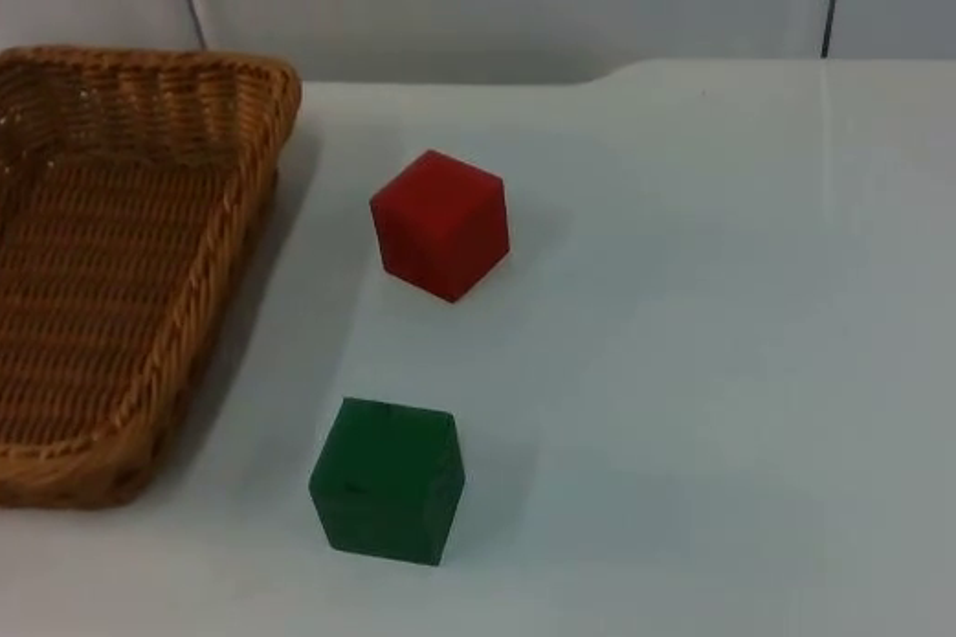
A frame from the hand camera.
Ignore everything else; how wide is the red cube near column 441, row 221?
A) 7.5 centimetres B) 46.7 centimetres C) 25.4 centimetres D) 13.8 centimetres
A
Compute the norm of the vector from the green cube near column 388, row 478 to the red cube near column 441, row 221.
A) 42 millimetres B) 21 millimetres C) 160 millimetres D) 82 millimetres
C
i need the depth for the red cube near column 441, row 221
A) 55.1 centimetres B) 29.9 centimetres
A
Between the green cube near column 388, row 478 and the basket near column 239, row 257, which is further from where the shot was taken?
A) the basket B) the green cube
A
